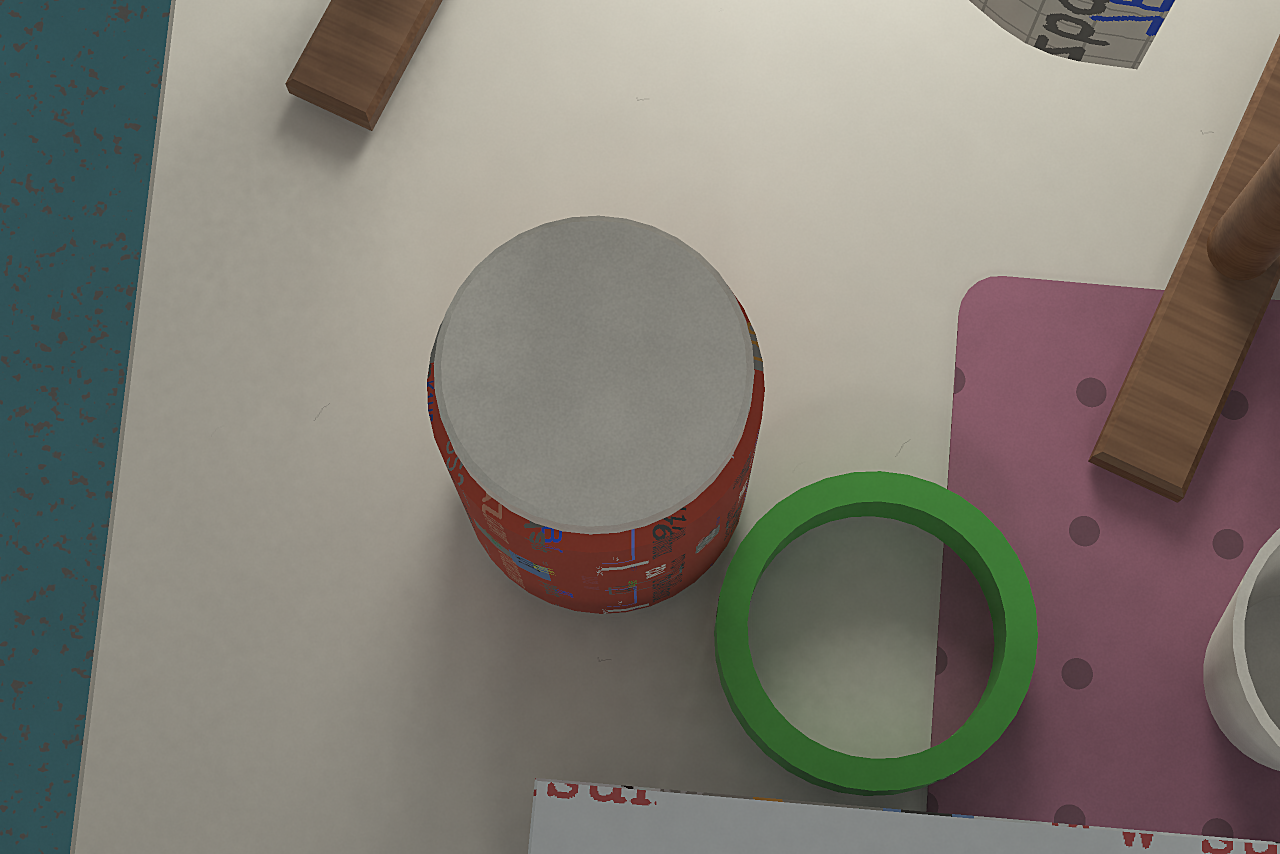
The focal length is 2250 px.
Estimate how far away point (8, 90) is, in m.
1.40
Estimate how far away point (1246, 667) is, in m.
0.60
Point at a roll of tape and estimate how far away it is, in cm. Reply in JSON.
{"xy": [952, 531], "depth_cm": 67.2}
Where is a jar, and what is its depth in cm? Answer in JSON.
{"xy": [598, 411], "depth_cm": 56.3}
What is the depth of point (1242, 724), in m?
0.63
